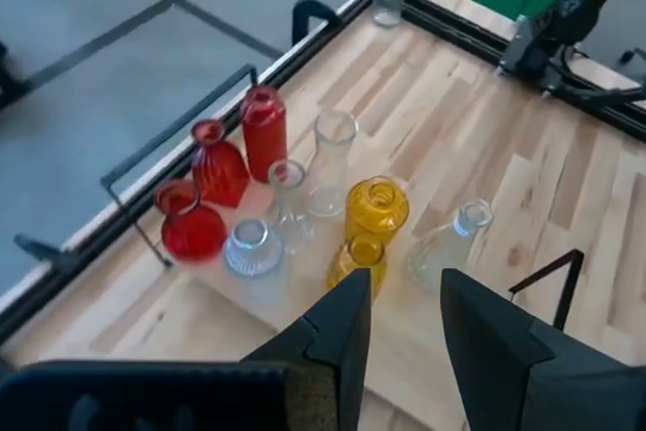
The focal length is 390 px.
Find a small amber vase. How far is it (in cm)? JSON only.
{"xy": [377, 201], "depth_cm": 42.3}
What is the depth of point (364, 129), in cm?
65.8
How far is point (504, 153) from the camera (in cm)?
68.9
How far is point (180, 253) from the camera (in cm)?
42.4
